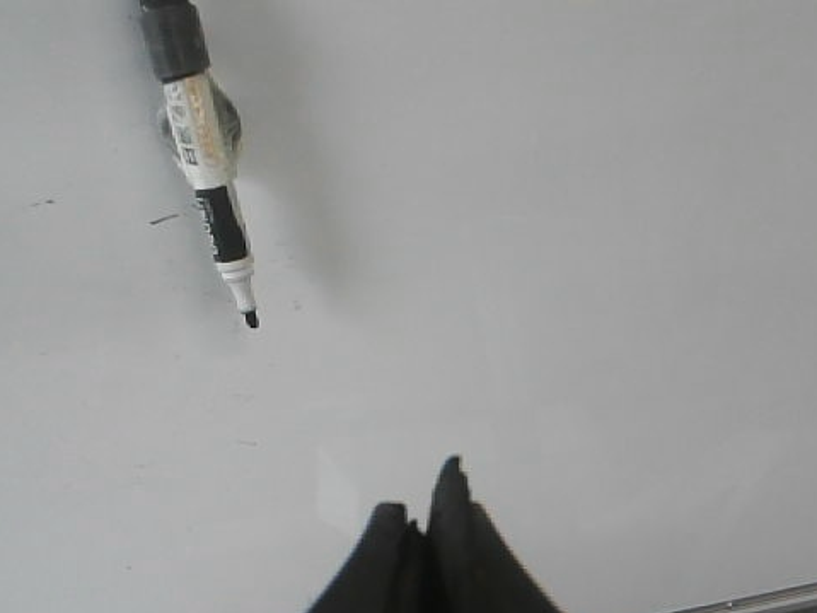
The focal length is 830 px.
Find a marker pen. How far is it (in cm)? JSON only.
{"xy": [202, 128], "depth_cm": 30.1}
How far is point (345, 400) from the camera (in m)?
0.386
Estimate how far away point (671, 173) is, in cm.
37.5
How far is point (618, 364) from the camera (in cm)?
41.1
